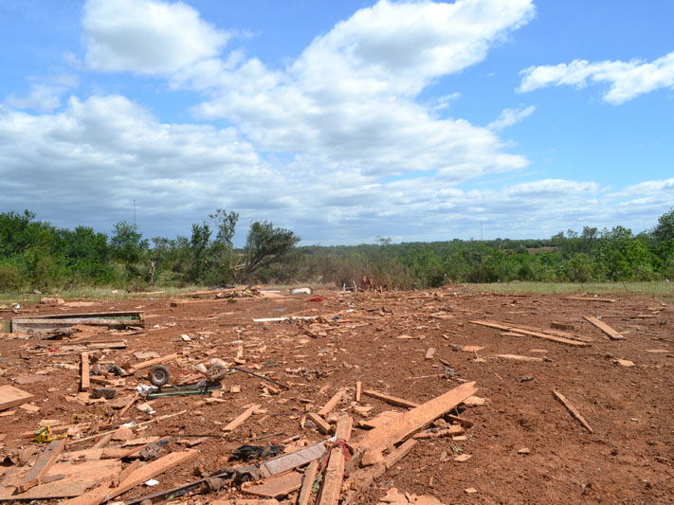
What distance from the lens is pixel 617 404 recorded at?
4.75 meters

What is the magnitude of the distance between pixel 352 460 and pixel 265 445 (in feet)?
3.09

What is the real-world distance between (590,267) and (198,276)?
23.8 meters

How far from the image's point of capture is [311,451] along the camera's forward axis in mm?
3747

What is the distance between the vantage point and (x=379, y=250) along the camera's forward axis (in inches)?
1249

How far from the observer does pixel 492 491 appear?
10.3ft

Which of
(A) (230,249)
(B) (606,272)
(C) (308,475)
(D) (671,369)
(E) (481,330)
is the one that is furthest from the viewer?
(A) (230,249)

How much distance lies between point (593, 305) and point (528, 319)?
335 cm

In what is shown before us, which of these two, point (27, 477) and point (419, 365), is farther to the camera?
point (419, 365)

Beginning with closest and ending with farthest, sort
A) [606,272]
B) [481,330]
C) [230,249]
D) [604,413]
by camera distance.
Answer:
1. [604,413]
2. [481,330]
3. [606,272]
4. [230,249]

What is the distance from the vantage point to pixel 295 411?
4.95 m

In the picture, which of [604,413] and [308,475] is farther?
[604,413]

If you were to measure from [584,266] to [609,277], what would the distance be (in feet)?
4.56

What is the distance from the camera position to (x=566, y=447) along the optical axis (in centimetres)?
380

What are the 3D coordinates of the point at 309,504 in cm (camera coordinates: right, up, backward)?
(-20, -184, -305)

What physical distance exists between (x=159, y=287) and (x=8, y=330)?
604 inches

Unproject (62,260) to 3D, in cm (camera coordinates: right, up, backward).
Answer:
(-1430, -41, -2221)

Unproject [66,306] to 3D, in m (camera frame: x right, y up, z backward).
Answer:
(-8.68, -1.75, -13.72)

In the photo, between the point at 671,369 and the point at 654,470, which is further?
the point at 671,369

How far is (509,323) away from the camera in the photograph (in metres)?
9.50

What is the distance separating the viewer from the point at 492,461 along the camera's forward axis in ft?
11.7

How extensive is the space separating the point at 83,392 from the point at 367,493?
14.4ft

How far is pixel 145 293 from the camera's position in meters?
19.5
